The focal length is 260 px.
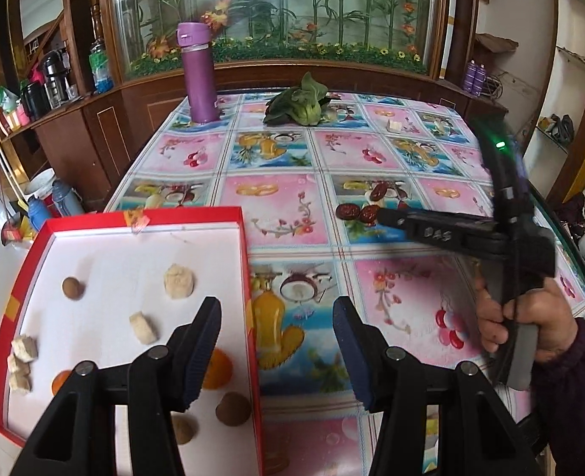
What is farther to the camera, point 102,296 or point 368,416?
point 102,296

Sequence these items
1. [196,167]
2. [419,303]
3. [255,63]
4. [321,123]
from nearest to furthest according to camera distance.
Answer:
[419,303] < [196,167] < [321,123] < [255,63]

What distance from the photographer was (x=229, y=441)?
138mm

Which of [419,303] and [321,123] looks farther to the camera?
[321,123]

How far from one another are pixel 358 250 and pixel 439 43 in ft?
5.216

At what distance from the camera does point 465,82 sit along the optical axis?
1.139 meters

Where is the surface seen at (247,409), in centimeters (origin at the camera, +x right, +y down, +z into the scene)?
(-2.8, 11.5, 14.6)

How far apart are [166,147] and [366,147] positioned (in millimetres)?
356

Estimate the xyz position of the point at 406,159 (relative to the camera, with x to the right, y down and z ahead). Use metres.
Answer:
(0.203, -0.138, 0.416)

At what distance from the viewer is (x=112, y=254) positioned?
0.772 feet

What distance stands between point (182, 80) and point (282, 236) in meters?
1.242

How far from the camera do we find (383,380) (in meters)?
0.070

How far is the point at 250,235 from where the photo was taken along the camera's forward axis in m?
0.282

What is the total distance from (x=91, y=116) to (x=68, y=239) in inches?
49.17

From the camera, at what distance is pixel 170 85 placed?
1072 millimetres

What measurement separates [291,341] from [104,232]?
0.791 ft

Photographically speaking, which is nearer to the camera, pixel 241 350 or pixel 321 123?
pixel 241 350

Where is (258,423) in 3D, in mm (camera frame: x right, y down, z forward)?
(-20, 120, 137)

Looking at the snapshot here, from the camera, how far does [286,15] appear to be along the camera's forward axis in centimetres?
97.6

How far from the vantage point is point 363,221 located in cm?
30.2

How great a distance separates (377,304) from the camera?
0.751ft

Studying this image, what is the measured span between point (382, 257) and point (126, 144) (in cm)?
154.8

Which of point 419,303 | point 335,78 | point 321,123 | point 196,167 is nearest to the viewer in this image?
point 419,303
